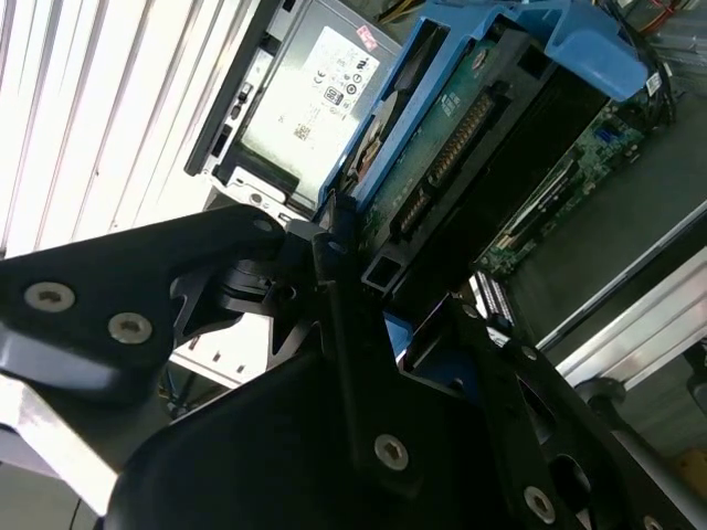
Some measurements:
Between the disk at (465, 134) and the spot at pixel (30, 419), how far is it? In cm, please. Just the number.

10.7

Between the spot at pixel (133, 49) and the spot at pixel (139, 232), how far is it? In cm, please. Just the number.

45.1

Between the spot at pixel (681, 322) and the spot at pixel (583, 311), how far is it? In cm, please. Just the number.

31.8

